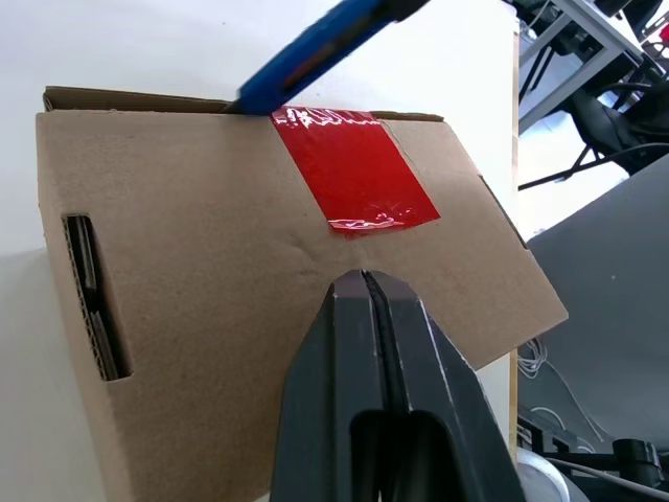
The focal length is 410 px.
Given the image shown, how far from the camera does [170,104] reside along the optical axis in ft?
0.376

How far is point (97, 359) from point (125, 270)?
0.062 ft

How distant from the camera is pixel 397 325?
6.8 cm

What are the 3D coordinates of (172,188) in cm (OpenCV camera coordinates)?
(-3.8, -1.6, 9.9)

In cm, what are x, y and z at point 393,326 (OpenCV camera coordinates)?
(1.0, 1.2, 6.8)

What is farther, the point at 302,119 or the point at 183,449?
the point at 302,119

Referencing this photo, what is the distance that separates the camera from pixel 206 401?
7.9 cm

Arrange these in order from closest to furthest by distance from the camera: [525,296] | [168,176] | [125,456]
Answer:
1. [125,456]
2. [168,176]
3. [525,296]

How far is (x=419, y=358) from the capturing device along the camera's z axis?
0.204 ft

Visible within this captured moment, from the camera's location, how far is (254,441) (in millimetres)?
79

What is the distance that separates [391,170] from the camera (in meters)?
0.142

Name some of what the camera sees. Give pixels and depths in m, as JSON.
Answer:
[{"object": "tape", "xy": [354, 168], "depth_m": 0.133}]

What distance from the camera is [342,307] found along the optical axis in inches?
2.98

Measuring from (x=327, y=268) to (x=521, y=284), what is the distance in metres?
0.075

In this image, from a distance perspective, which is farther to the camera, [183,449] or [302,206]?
[302,206]

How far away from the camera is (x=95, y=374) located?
0.077m
